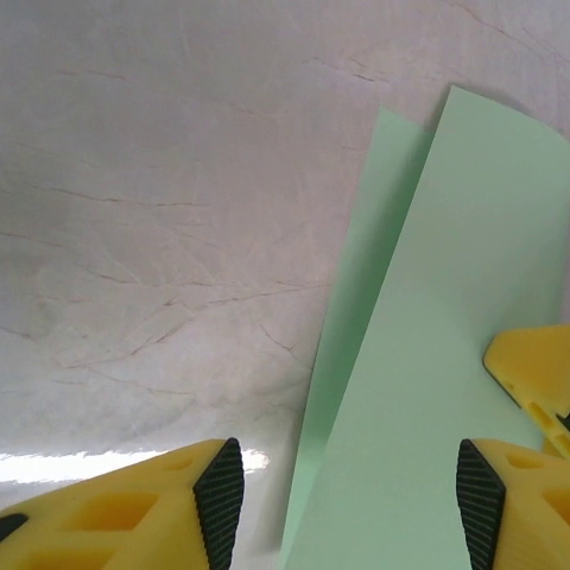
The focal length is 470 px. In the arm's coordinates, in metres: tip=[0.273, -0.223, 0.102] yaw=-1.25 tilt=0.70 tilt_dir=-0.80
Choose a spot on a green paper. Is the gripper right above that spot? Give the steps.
Green paper: at (400, 145)
Where the gripper would land: (198, 357)
Offset right in the image ≈ 0.088 m
Offset up in the image ≈ 0.075 m
Image right, in the arm's axes = (cos(yaw), sin(yaw)) = (cos(-1.25), sin(-1.25)) = (0.315, -0.949)
Image up, in the arm's axes = (-sin(yaw), cos(yaw)) = (0.949, 0.315)
Move = offset right × image right + offset up × image up = 0.088 × (0.315, -0.949) + 0.075 × (0.949, 0.315) = (0.099, -0.060) m
Target = tip + move = (0.273, -0.223) + (0.099, -0.060) = (0.372, -0.283) m
Distance to move = √(0.099² + (-0.060)²) = 0.116 m
Lined up (within 0.02 m)? 0.116 ≥ 0.02, so no
